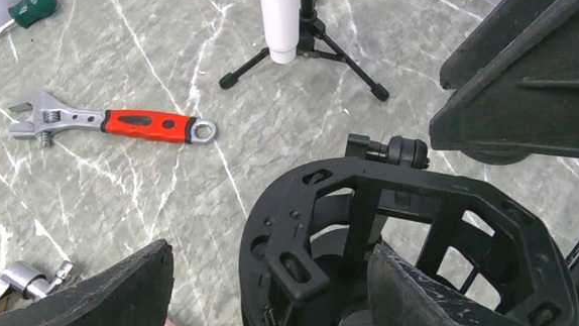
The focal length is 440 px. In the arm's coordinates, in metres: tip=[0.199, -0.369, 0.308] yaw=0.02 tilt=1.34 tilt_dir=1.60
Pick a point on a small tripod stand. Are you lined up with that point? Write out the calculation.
Small tripod stand: at (312, 27)
Where the gripper would land if lowered vertically: (270, 250)
Offset right in the picture ≈ 0.026 m
Offset up in the picture ≈ 0.336 m
Picture right, in the arm's axes = (cos(yaw), sin(yaw)) = (cos(0.02), sin(0.02)) = (1.000, 0.020)
Picture up, in the arm's axes = (-sin(yaw), cos(yaw)) = (-0.020, 1.000)
Move = offset right * picture right + offset up * picture up = 0.026 * (1.000, 0.020) + 0.336 * (-0.020, 1.000) = (0.019, 0.337) m
New position = tip + move = (0.199, -0.369) + (0.019, 0.337) = (0.218, -0.032) m
Distance to move = sqrt(0.019^2 + 0.337^2) = 0.338 m
Lined up (within 0.02 m)? 0.338 >= 0.02, so no
